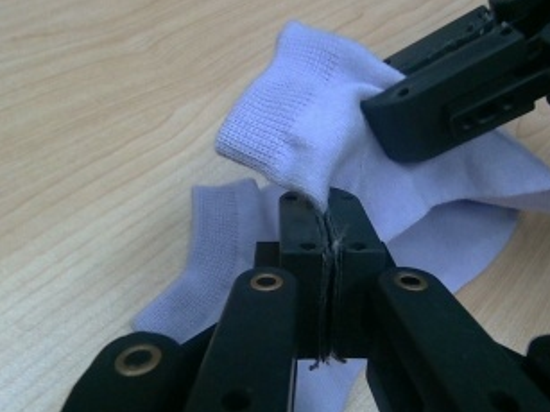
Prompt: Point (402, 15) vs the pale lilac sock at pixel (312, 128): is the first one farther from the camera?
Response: Yes.

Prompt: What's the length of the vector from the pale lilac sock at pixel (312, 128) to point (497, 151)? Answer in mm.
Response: Approx. 90 mm.

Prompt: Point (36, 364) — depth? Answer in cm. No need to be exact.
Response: Approx. 13 cm.

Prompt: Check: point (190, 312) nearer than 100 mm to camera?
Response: No.

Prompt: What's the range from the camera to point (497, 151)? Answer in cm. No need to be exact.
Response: Approx. 14 cm.

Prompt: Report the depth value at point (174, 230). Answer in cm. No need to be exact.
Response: Approx. 16 cm.

